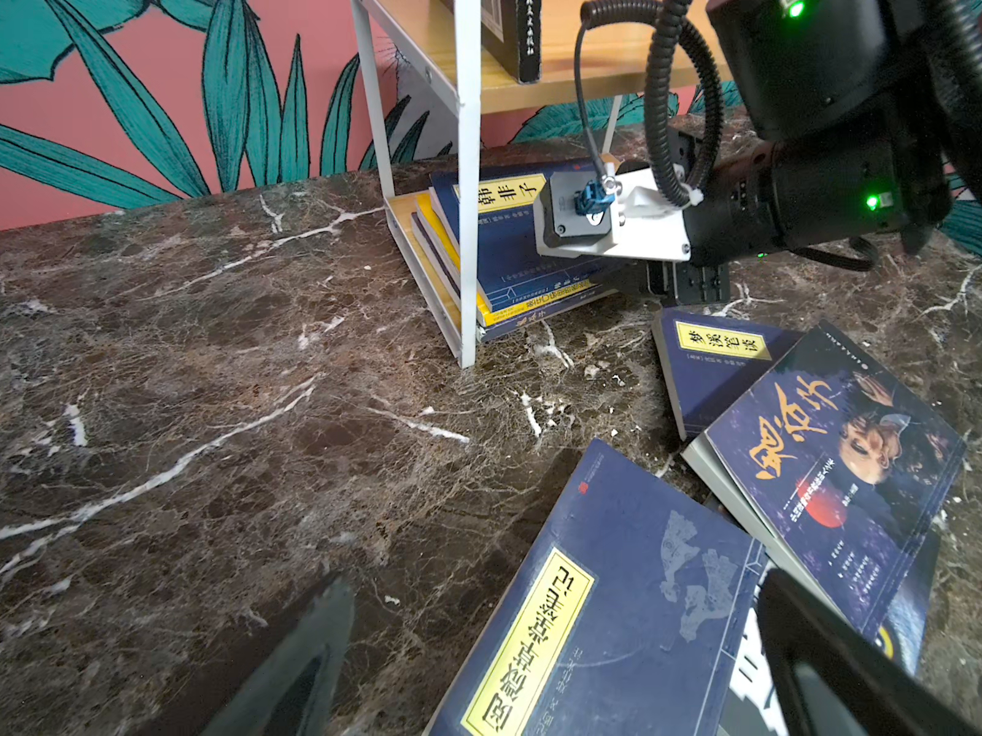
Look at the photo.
One person says the dark book at (827, 458) is left of the navy book at (520, 274) in the camera view; another says right. Which word did the mistaken person use: left or right? left
To push the blue book at (606, 645) away from the dark book at (827, 458), should I put my hand on the right or left side of the blue book at (606, 645), as seen from the camera? right
